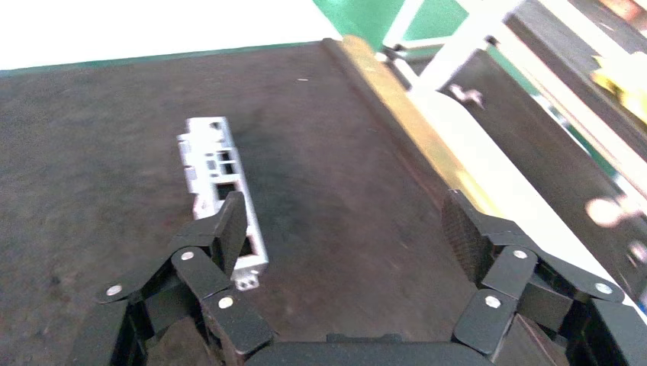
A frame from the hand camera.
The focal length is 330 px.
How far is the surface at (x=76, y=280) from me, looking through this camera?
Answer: roughly 184 mm
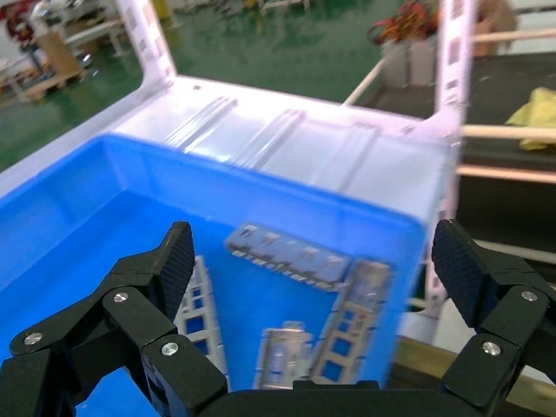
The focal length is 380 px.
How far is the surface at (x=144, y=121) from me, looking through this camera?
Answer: roughly 605 mm
